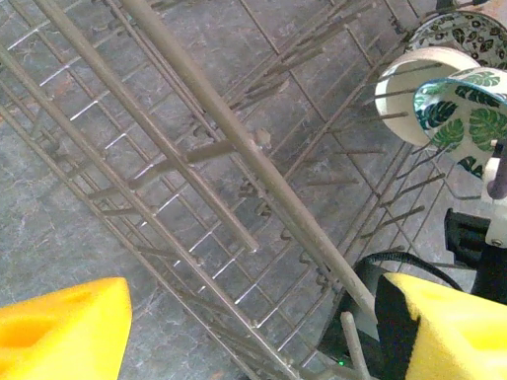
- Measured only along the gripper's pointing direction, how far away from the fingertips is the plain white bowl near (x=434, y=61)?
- approximately 295 millimeters
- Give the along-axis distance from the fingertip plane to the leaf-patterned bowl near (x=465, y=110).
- approximately 257 millimeters
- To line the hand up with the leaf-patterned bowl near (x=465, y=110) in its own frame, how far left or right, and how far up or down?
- right 188 millimeters and down 44 millimeters
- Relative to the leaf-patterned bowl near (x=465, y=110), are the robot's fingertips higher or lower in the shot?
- lower
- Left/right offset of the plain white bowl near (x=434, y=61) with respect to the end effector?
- right 170 millimeters
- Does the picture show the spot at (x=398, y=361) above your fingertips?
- no
